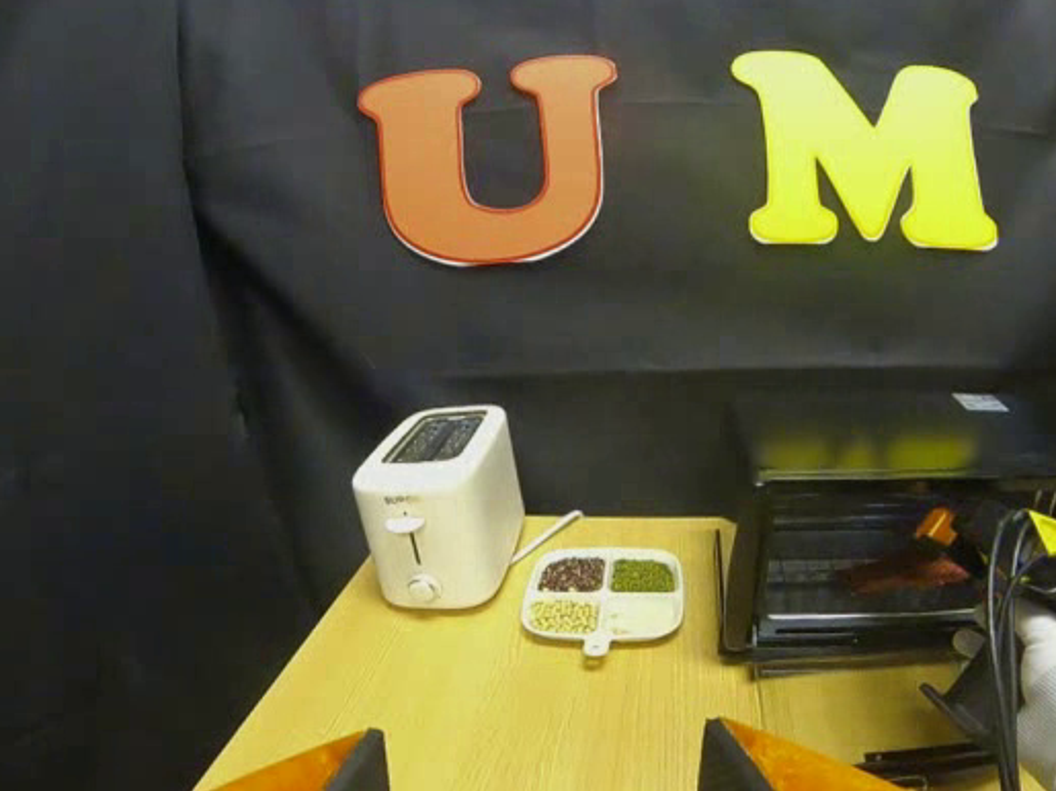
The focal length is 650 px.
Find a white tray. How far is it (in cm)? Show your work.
Position in the image: (632, 617)
Edges: (521, 602), (683, 602)
Apparent size = 683 - 521 = 162 px
True size ≈ 15.2 cm
Depth = focal length * true size / apparent size = 650 * 15.2 / 162 = 61.0 cm
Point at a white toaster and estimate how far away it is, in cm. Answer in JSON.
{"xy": [441, 515], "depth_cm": 56.7}
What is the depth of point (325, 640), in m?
0.584
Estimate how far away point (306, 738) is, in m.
0.456
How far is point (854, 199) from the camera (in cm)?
67.2
